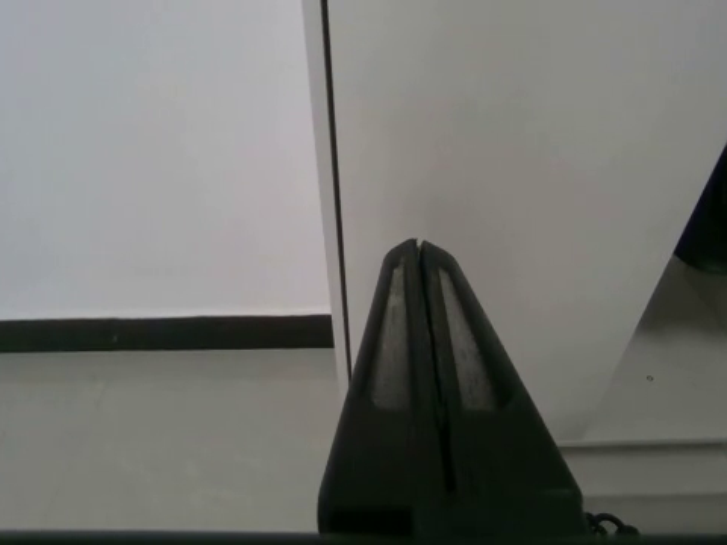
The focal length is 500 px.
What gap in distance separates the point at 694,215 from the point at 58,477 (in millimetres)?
871

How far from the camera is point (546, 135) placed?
0.311 metres

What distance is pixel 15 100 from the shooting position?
610 mm

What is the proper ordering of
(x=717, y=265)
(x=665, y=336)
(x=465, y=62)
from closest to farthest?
(x=465, y=62), (x=717, y=265), (x=665, y=336)

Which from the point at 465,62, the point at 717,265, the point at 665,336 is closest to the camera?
the point at 465,62

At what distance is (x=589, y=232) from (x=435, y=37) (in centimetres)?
18.6

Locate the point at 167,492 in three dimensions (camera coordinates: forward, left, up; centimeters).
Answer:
(69.4, 27.2, -30.6)

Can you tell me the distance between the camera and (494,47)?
0.276 metres

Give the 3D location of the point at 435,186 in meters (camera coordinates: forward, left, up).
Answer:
(0.332, -0.048, 0.057)

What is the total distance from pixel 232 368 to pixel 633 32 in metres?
0.734

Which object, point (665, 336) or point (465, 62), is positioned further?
point (665, 336)

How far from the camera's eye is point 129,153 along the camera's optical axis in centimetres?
64.9

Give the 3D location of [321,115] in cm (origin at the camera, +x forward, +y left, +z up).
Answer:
(29.5, 2.4, 9.2)

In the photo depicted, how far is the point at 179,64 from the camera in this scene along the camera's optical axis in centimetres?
57.6

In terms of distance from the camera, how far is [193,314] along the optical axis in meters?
0.823

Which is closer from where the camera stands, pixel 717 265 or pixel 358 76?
pixel 358 76

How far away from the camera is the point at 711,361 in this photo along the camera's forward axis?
64.4 centimetres

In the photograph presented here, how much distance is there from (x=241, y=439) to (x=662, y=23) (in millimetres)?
704

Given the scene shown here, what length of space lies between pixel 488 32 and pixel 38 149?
61.3 centimetres

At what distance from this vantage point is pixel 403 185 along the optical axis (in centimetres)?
32.9

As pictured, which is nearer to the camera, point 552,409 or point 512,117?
point 512,117

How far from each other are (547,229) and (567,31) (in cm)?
13.6

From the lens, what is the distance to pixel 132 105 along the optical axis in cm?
60.8
